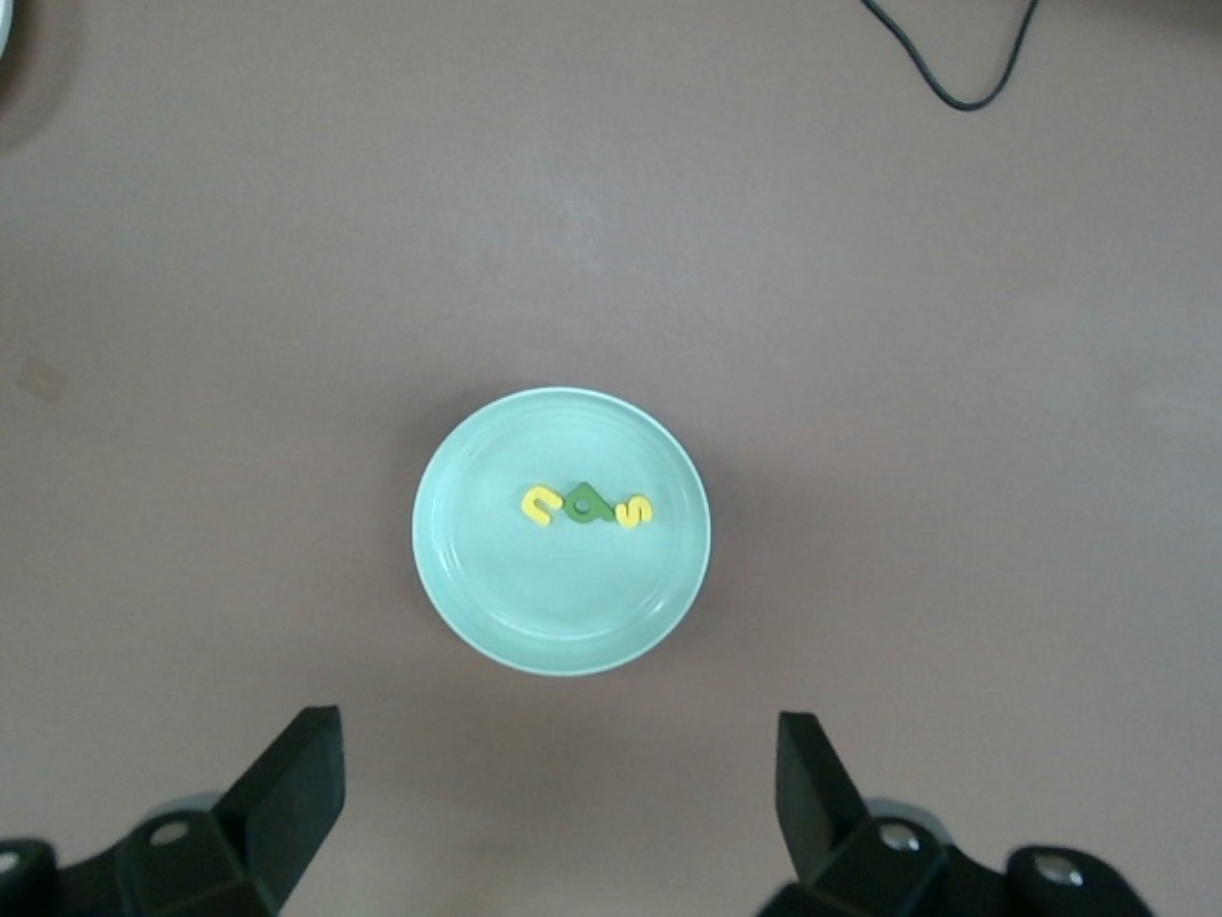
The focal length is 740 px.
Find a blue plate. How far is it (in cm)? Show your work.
Location: (569, 587)
Opposite edges: (413, 531), (709, 531)
Apparent span = 709 - 413 = 296 px
Physical span: about 19.7 cm
Depth = focal length * physical span / apparent span = 740 * 19.7 / 296 = 49.2 cm
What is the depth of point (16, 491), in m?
0.51
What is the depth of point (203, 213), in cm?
47.5
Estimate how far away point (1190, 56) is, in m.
0.47
